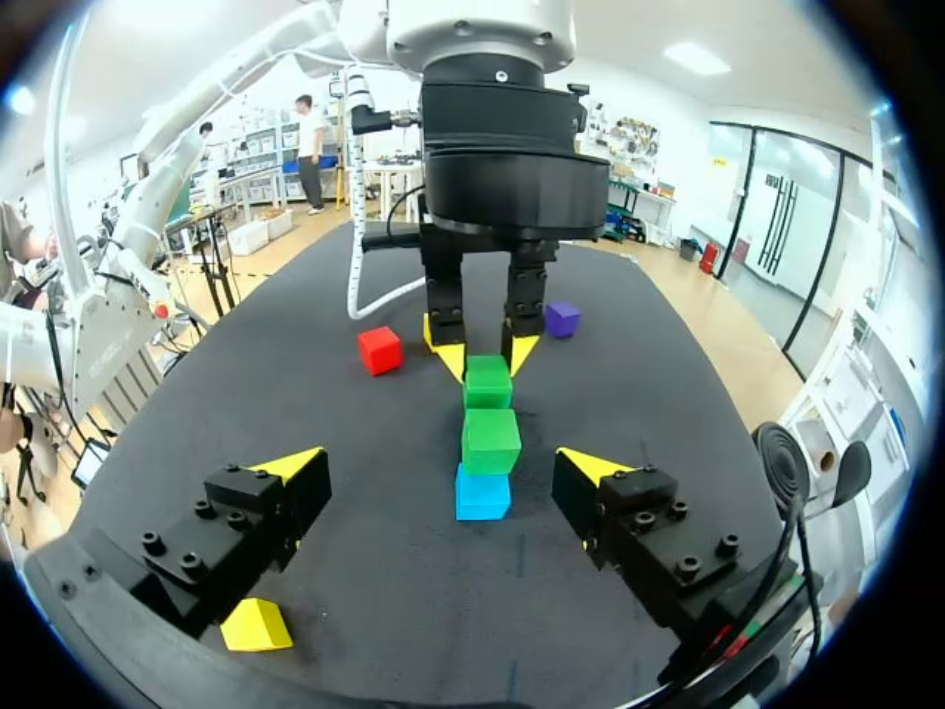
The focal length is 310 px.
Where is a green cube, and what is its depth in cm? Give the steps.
Position in the image: (490, 429)
Opposite edges: (462, 442), (520, 442)
Size in pixels = 520 − 462 = 58 px
Real size ≈ 3.2 cm
Distance from the camera = focal length × real size / size in pixels = 310 × 3.2 / 58 = 17.1 cm
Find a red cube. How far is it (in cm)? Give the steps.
Position in the image: (381, 350)
Opposite edges: (374, 329), (388, 370)
Size in pixels = √((388 − 374)² + (370 − 329)²) = 43 px
Real size ≈ 4.0 cm
Distance from the camera = focal length × real size / size in pixels = 310 × 4.0 / 43 = 28.8 cm
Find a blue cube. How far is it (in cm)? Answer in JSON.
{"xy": [483, 495], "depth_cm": 16.9}
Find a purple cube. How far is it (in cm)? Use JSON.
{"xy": [563, 316], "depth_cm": 33.4}
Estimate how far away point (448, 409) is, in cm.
25.8
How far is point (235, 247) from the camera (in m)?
2.379
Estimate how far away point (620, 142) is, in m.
3.184
